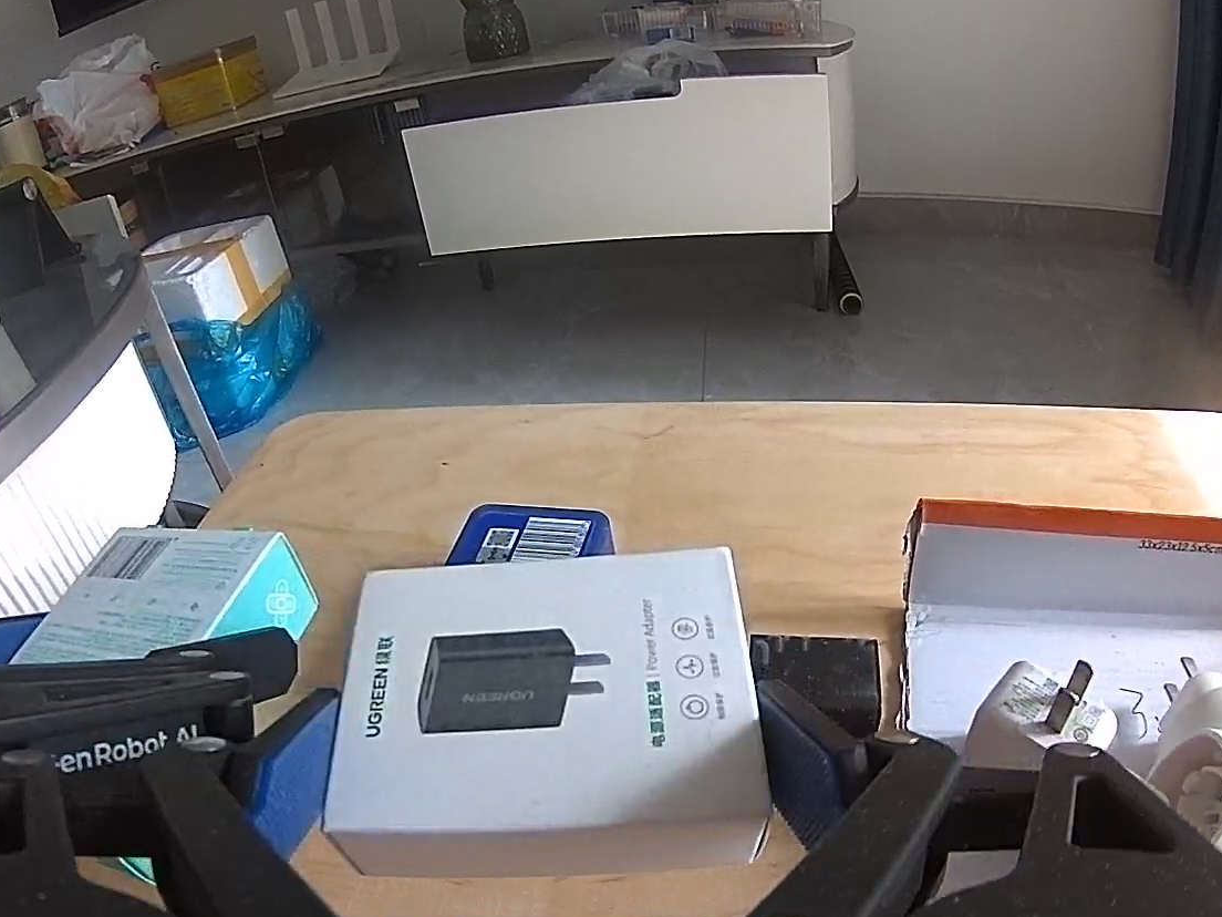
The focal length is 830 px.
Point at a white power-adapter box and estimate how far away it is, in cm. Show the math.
Pixel: (550, 703)
Opposite edges: (337, 732), (756, 704)
Apparent size = sqrt((756 - 337)**2 + (732 - 704)**2) = 420 px
Physical size ~ 6.1 cm
Distance from the camera = focal length * physical size / apparent size = 830 * 6.1 / 420 = 12.1 cm
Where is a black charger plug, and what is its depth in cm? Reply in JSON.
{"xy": [816, 665], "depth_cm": 24.7}
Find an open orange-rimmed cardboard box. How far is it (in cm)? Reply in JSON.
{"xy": [1148, 526], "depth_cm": 23.2}
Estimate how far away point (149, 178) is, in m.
1.299
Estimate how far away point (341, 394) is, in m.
1.254
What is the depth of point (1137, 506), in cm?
30.0
